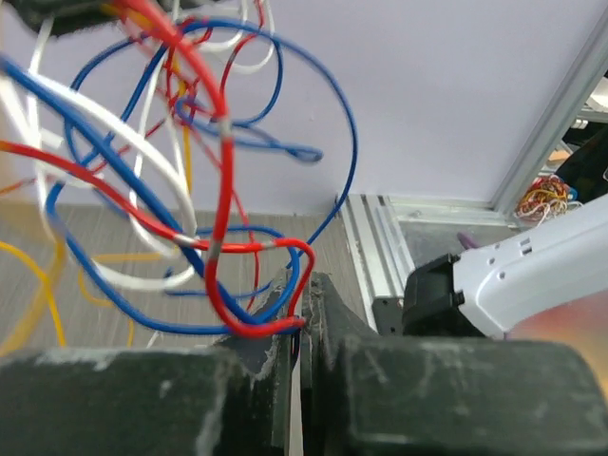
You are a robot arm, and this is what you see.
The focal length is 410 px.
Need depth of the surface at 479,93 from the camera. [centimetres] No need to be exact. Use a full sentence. Looking through the camera, the surface at 479,93 is about 58 centimetres away.
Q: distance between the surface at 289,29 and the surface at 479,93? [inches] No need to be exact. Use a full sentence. The surface at 289,29 and the surface at 479,93 sit about 11 inches from each other.
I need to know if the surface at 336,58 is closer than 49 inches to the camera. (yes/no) yes
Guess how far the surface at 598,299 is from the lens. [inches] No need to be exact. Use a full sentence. Seen from the camera, the surface at 598,299 lies at a depth of 23 inches.
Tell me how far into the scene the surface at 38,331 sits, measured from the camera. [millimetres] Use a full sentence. The depth of the surface at 38,331 is 432 millimetres.
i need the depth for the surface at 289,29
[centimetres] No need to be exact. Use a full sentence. Measured from the camera, the surface at 289,29 is 49 centimetres away.
